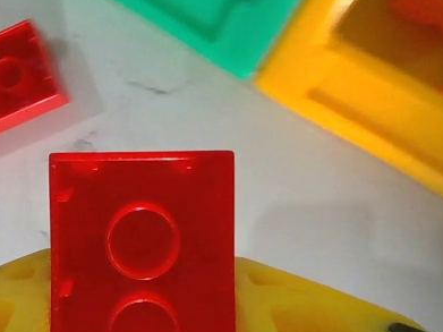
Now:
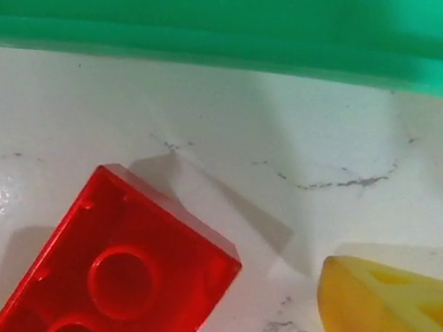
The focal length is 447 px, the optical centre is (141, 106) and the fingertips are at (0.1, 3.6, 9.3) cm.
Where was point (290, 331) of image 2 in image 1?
[87, 147]
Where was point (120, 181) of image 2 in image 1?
[33, 29]
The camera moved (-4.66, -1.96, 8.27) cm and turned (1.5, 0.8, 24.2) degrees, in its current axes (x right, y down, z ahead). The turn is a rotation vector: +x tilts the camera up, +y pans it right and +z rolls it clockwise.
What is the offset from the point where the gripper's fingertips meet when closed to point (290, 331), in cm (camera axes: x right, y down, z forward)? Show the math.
Match in image 1: (87, 147)
Lens distortion: small
With the camera's turn undone = (87, 147) rotated by (-1.5, -0.8, -24.2) degrees = (105, 179)
Disparity in x = 105 - 290 = -185 px
Pixels from centre = 105 - 141 = -36 px
Depth = (focal length * move right - pixels from centre * move ahead) / disparity = (447 * (-4.66) - (-36) * 8.27) / (-185) = (-2083.02 - (-297.72)) / (-185) = -1785.3 / (-185) = 9.7 cm
Right of the camera = (x - centre x) * depth / focal length = (290 - 141) * 9.7 / 447 = 3.2 cm
Down from the camera = (y - centre y) * depth / focal length = (331 - 106) * 9.7 / 447 = 4.9 cm
Offset = (right, down, depth) - fingertips = (3.2, 4.9, 9.7) - (0.1, 3.6, 9.3) = (3.1, 1.3, 0.4) cm
Between the fingers? maybe
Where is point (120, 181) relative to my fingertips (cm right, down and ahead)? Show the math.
Match in image 1: (33, 29)
Lens distortion: small
With the camera's turn undone = (33, 29) rotated by (-1.5, -0.8, -24.2) degrees = (7, 93)
Disparity in x = 7 - 120 = -113 px
Pixels from centre = 7 - 141 = -134 px
Depth = (focal length * move right - pixels from centre * move ahead) / disparity = (447 * (-4.66) - (-134) * 8.27) / (-113) = (-2083.02 - (-1108.18)) / (-113) = -974.84 / (-113) = 8.6 cm
Right of the camera = (x - centre x) * depth / focal length = (120 - 141) * 8.6 / 447 = -0.4 cm
Down from the camera = (y - centre y) * depth / focal length = (181 - 106) * 8.6 / 447 = 1.4 cm
Offset = (right, down, depth) - fingertips = (-0.4, 1.4, 8.6) - (0.1, 3.6, 9.3) = (-0.5, -2.2, -0.7) cm
Between the fingers? no
